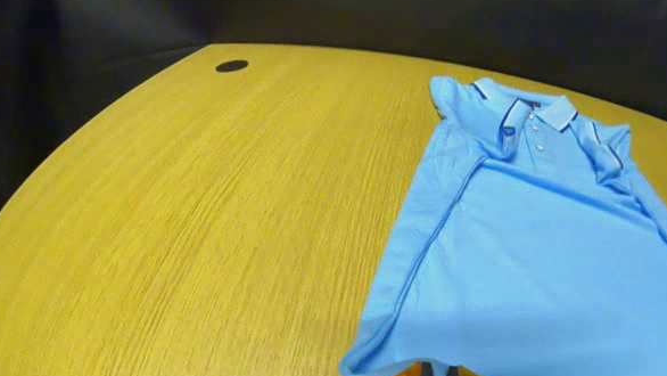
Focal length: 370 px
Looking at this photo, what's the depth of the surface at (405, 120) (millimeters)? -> 398
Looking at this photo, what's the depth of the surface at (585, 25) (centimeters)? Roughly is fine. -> 44
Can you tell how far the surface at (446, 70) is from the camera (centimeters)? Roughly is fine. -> 54
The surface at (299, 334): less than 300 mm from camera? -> Yes.
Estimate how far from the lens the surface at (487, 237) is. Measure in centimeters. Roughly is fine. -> 25
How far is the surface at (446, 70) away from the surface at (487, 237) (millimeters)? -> 396
